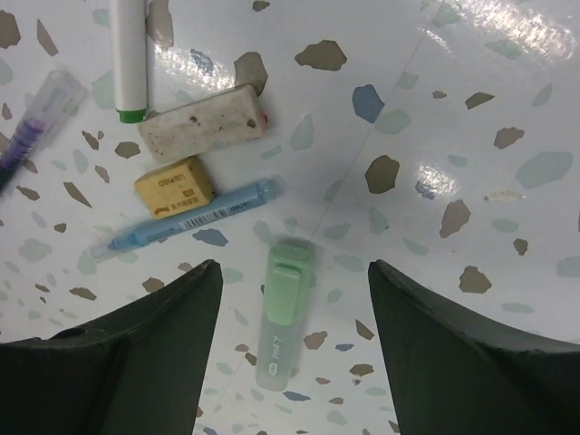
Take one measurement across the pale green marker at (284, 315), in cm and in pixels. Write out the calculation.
Actual span ≈ 2.1 cm
Endpoints: (263, 312), (301, 319)
Apparent span = √((301 − 263)² + (319 − 312)²) = 39 px
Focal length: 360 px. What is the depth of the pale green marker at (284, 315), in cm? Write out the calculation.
Distance from the camera = focal length × actual span ÷ apparent span = 360 × 2.1 ÷ 39 = 19.4 cm
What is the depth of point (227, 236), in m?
0.194
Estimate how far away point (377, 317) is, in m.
0.136
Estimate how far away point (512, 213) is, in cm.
16.0
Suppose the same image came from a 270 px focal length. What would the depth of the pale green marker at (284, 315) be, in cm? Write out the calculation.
Distance from the camera = focal length × actual span ÷ apparent span = 270 × 2.1 ÷ 39 = 14.5 cm
